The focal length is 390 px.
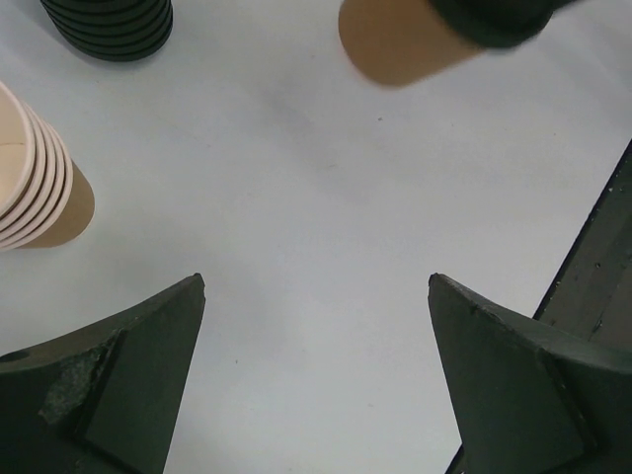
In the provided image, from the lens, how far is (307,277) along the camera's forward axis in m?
0.336

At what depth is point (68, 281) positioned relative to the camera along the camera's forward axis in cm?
29.1

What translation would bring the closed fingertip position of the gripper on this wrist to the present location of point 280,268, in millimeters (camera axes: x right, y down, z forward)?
(-31, 6, 182)

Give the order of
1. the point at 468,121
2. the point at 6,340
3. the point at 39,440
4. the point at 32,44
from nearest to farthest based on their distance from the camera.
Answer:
the point at 39,440
the point at 6,340
the point at 32,44
the point at 468,121

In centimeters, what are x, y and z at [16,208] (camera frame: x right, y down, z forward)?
(-14.4, -1.5, 18.1)

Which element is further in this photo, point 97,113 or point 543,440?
point 97,113

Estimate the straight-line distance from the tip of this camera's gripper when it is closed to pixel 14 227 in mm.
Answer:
158

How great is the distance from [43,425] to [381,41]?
0.196 m

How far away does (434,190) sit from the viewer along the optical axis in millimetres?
377

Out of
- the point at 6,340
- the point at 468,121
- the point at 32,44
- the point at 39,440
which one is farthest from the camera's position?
the point at 468,121

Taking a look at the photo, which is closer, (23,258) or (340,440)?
(23,258)

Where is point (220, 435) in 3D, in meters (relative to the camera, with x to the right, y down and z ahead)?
(-0.079, 0.156, 0.305)

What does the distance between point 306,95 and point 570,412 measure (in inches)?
13.24

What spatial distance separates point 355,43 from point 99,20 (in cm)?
18.4

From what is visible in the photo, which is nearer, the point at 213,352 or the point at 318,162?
the point at 213,352

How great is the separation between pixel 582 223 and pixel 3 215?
496 millimetres

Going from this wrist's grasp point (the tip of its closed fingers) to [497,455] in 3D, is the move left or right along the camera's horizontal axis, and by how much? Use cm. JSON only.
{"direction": "right", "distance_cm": 4.5}

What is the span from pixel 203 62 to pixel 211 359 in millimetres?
253

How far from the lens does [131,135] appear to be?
0.314 m

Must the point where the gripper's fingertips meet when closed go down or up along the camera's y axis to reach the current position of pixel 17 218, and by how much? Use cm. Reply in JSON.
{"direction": "up", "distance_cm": 2.8}

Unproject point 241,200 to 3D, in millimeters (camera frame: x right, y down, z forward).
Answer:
(-67, -33, 330)

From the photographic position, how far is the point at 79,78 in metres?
0.309

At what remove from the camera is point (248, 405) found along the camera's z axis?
0.313 meters

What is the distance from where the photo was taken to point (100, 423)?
0.079 m

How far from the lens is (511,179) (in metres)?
0.401

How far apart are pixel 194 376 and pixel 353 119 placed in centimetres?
26.4

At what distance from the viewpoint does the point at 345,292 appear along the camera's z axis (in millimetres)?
343
